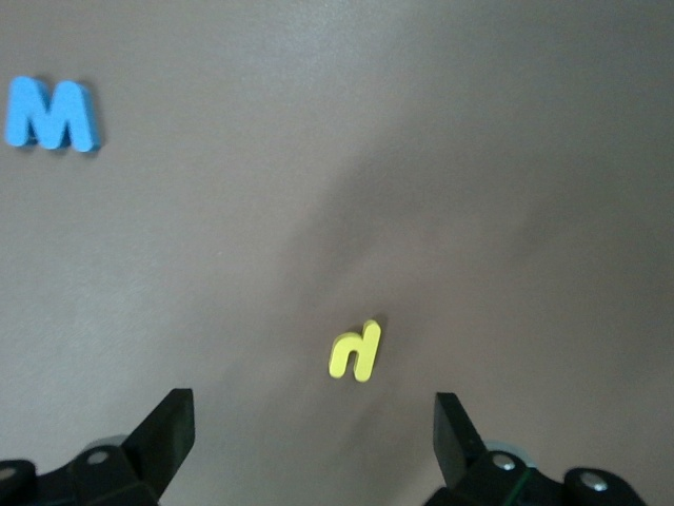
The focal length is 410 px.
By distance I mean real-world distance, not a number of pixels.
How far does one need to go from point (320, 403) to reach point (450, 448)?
0.12 meters

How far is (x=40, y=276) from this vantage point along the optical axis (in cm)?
20.8

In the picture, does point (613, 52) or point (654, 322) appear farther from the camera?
point (654, 322)

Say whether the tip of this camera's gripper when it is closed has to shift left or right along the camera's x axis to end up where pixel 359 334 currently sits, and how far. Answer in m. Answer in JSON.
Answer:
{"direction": "right", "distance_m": 0.021}

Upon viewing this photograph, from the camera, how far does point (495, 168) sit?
21.3 centimetres

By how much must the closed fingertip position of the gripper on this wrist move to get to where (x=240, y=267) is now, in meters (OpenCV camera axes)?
(-0.042, -0.057, 0.050)

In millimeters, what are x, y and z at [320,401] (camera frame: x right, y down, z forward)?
(-11, 82, 232)

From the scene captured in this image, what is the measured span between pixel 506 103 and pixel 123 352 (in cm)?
24.0

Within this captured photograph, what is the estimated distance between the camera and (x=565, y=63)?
206mm

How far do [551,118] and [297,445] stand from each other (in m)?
0.23

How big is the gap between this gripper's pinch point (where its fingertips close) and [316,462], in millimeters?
95

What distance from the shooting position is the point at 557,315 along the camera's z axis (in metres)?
0.23

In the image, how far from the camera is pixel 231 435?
0.23m

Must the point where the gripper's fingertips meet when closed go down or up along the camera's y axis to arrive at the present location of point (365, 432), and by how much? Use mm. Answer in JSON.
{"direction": "down", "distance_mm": 40}

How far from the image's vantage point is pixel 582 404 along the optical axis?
0.799 feet

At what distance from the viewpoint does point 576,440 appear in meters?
0.25

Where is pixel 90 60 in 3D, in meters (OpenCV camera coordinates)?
(-0.118, -0.093, 0.191)

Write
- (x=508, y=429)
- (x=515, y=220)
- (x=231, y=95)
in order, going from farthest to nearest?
(x=508, y=429), (x=515, y=220), (x=231, y=95)

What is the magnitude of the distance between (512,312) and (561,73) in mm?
128

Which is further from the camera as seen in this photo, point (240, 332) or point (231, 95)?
point (240, 332)

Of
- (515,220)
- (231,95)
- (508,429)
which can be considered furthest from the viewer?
(508,429)

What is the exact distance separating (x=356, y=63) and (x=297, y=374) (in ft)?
0.54

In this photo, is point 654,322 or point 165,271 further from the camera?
point 654,322

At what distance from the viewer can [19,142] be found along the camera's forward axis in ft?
0.62

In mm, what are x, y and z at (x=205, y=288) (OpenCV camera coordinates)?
(-71, 16, 215)

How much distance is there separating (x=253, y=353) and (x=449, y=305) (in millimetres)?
111

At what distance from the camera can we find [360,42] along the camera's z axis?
7.77 inches
